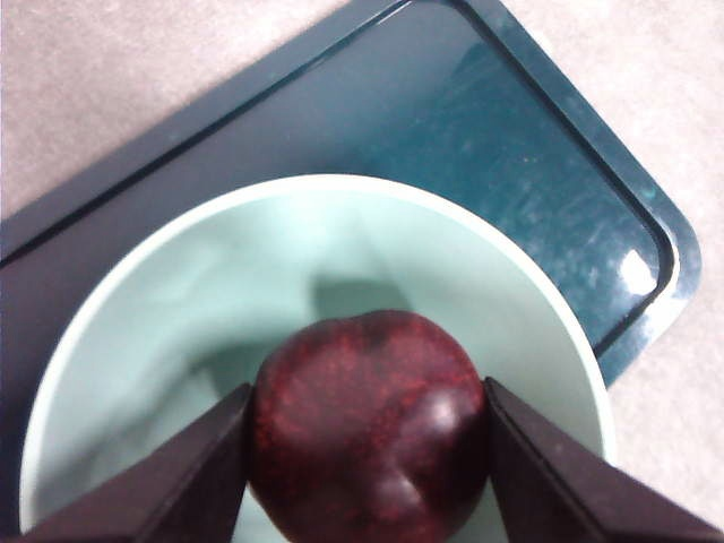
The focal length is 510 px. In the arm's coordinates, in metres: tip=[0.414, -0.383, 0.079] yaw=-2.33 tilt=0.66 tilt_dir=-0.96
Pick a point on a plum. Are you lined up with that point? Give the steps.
Plum: pixel (368, 424)
Going straight down, the gripper lands at: (374, 395)
Error right in the image ~ -0.005 m
Error up in the image ~ -0.006 m
Image right, in the arm's axes = (cos(yaw), sin(yaw)) = (cos(-2.33), sin(-2.33)) = (-0.688, -0.725)
Image up, in the arm's axes = (-sin(yaw), cos(yaw)) = (0.725, -0.688)
Move = error right * image right + error up * image up = -0.005 * (-0.688, -0.725) + (-0.006) * (0.725, -0.688) = (-0.001, 0.008) m
Target = tip + move = (0.414, -0.383) + (-0.001, 0.008) = (0.413, -0.375) m
Distance to move = sqrt((-0.001)**2 + 0.008**2) = 0.008 m
Lined up (within 0.02 m)? 0.008 < 0.02, so yes
